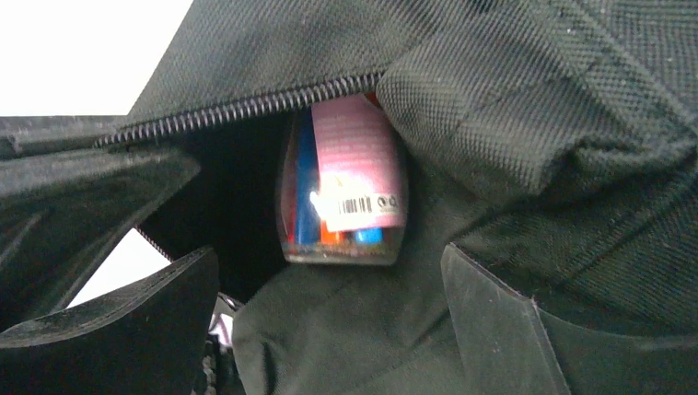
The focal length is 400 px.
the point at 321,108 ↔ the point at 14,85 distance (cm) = 51
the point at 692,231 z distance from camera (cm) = 8
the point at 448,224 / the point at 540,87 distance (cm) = 8
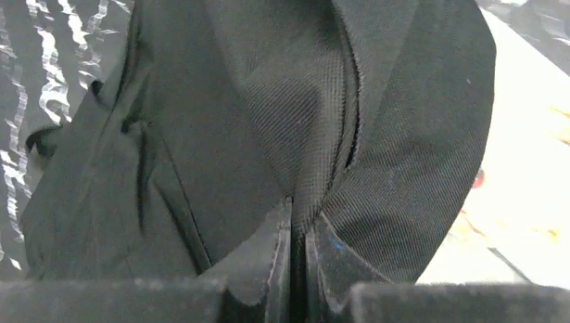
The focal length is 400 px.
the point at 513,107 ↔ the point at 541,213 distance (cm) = 9
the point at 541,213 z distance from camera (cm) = 32
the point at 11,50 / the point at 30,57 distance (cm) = 2
